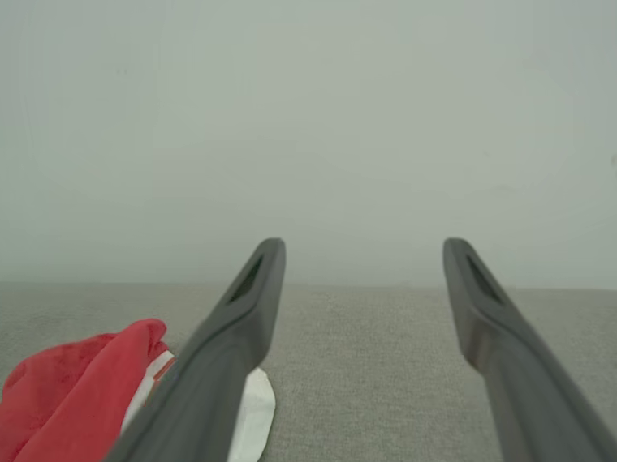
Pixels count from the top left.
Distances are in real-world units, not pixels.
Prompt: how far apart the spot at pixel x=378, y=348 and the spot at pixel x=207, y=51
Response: 46.7 cm

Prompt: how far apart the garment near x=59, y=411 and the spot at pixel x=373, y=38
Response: 50.7 cm

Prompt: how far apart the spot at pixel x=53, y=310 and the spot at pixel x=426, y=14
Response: 56.5 cm

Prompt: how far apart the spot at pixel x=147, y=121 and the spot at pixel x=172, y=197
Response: 12.1 cm

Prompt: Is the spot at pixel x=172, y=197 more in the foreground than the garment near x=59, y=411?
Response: No

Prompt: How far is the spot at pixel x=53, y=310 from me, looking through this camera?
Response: 45.9 cm

